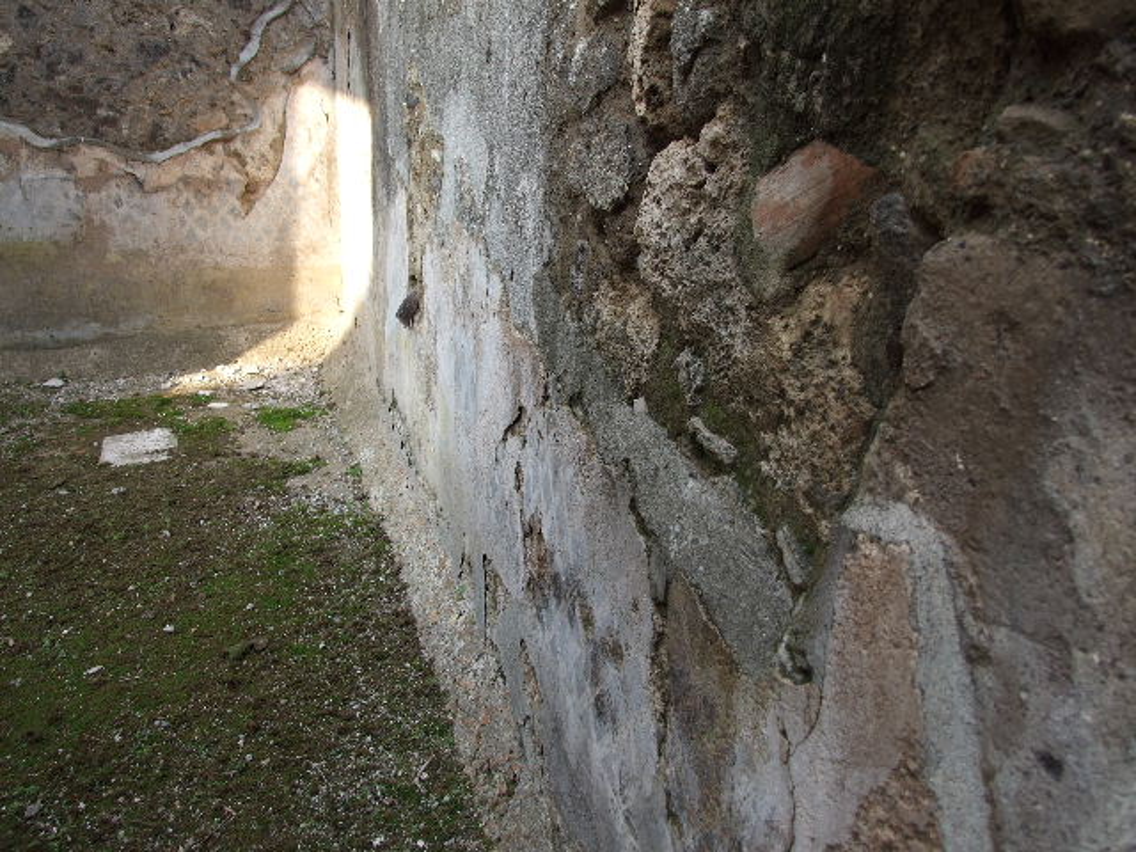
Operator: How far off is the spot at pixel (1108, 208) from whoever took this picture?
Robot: ~2.04 metres
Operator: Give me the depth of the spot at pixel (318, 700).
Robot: ~3.50 metres
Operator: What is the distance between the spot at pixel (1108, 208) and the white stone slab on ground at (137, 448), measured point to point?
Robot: ~3.65 metres
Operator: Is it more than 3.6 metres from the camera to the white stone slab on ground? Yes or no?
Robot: yes
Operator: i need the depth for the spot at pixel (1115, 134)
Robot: ~2.04 metres
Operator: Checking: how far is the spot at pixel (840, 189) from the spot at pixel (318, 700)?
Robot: ~2.01 metres
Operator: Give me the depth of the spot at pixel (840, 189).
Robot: ~2.27 metres
